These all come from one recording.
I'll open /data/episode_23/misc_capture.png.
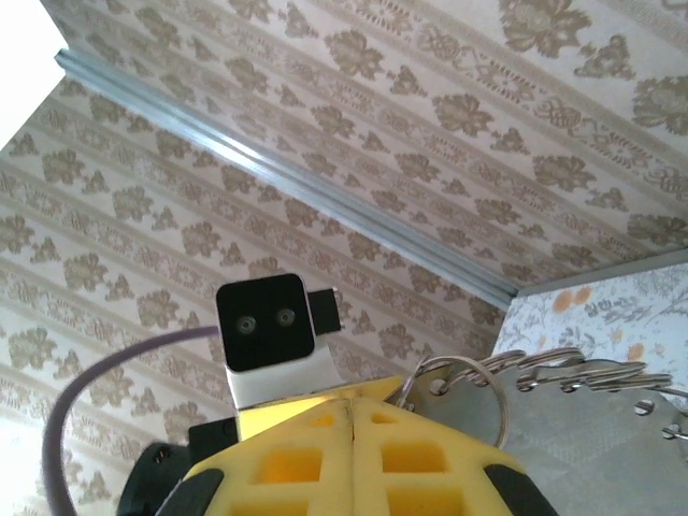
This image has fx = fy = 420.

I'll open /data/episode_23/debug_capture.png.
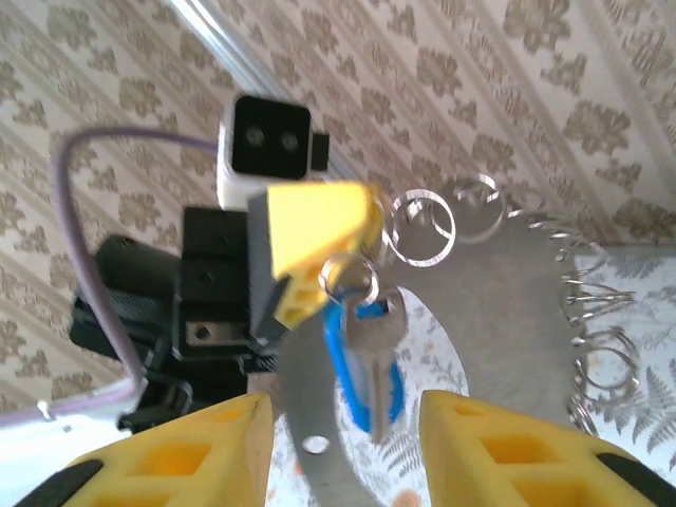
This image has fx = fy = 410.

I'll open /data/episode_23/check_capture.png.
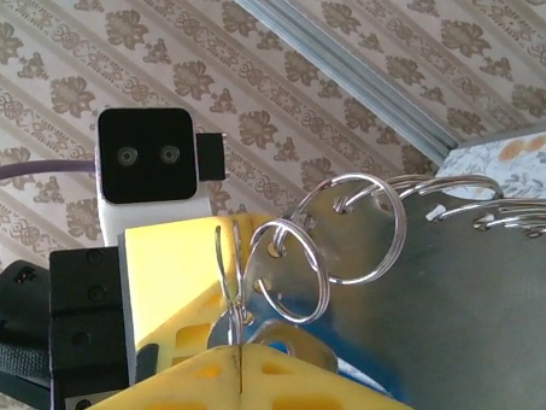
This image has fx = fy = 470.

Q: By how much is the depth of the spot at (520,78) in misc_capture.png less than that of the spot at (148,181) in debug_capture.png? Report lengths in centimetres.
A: 31.7 cm
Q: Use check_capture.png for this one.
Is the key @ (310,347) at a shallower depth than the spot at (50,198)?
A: Yes
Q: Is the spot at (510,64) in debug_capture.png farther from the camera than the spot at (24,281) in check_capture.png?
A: Yes
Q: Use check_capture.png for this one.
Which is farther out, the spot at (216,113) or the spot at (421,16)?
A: The spot at (216,113)
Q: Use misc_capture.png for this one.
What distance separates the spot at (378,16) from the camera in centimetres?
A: About 40.4 cm
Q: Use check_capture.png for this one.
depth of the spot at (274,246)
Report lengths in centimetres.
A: About 12.4 cm
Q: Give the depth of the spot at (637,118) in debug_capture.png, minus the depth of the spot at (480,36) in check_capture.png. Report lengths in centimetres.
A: -21.9 cm
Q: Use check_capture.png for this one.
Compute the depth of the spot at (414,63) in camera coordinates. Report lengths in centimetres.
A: About 74.7 cm
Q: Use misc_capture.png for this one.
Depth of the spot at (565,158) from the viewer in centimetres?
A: About 45.9 cm
